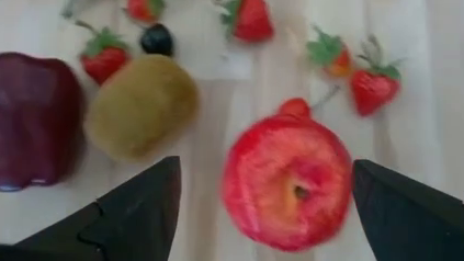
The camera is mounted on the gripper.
Prompt: If you average the pixel positions of the black berry and the magenta-red apple near (x=284, y=182), is the result to the right or left of the magenta-red apple near (x=284, y=182)?
1. right
2. left
Response: 2

Prompt: Is the black berry closer to the image's right edge than to its left edge?
1. no
2. yes
Response: 1

Prompt: If the frame were rotated by one half-turn, where would the brown kiwi sit relative to the magenta-red apple near (x=284, y=182), right or left?
1. right
2. left
Response: 1

Prompt: Suppose the brown kiwi slid a tiny bit left within the picture. Would its on-screen distance from the dark red apple near (x=21, y=121) grow?
1. yes
2. no
Response: 2

Prompt: If something struck the dark red apple near (x=21, y=121) on its right as seen in the photo, would the dark red apple near (x=21, y=121) move toward the edge or the middle of the frame?
1. the middle
2. the edge
Response: 2

